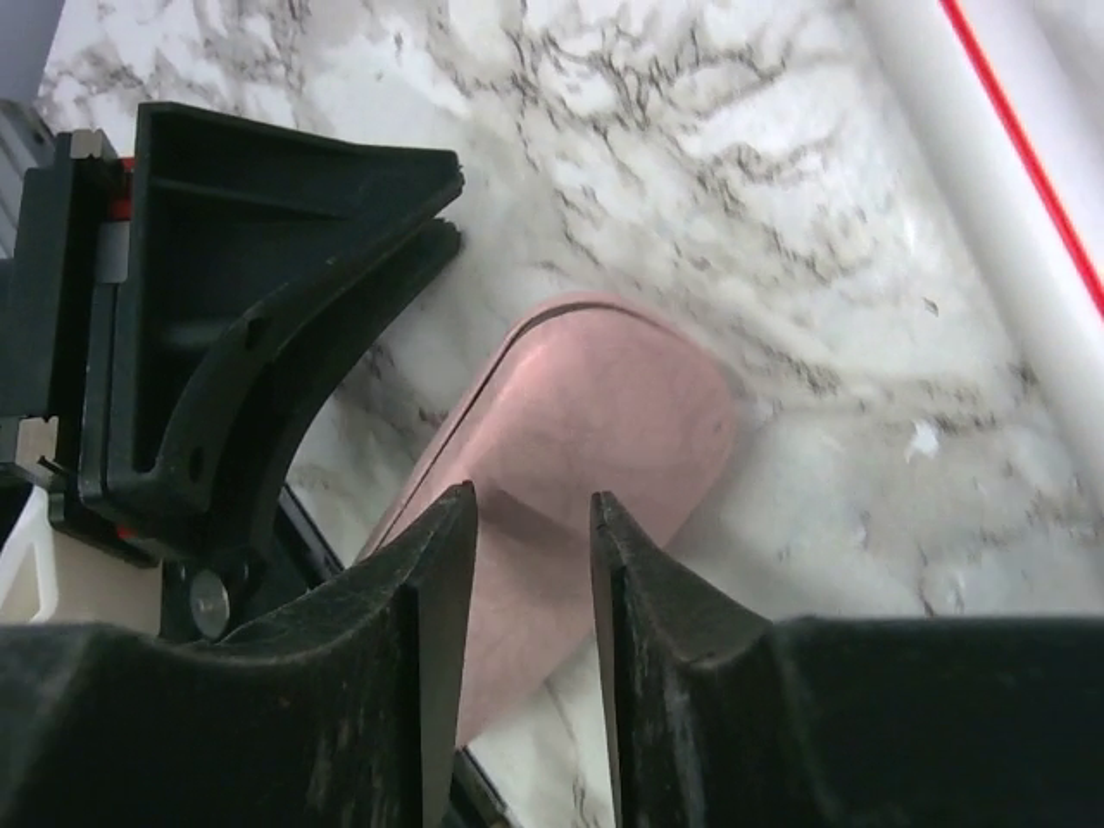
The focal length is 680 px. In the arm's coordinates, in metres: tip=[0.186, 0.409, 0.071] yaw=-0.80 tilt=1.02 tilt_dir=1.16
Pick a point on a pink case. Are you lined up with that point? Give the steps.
Pink case: pixel (595, 397)
Spot straight below the gripper: (569, 501)
Gap right in the image ≈ 0.009 m
Gap up in the image ≈ 0.025 m
Image right, in the arm's axes = (cos(yaw), sin(yaw)) = (cos(-0.80), sin(-0.80)) = (0.697, -0.717)
Image up, in the arm's axes = (-sin(yaw), cos(yaw)) = (0.717, 0.697)
Move = gap right * image right + gap up * image up = 0.009 * (0.697, -0.717) + 0.025 * (0.717, 0.697) = (0.024, 0.011) m
Goal = tip + move = (0.186, 0.409) + (0.024, 0.011) = (0.210, 0.420) m
Length of the move = sqrt(0.024^2 + 0.011^2) = 0.026 m
Lined up (within 0.02 m)? 0.026 >= 0.02, so no
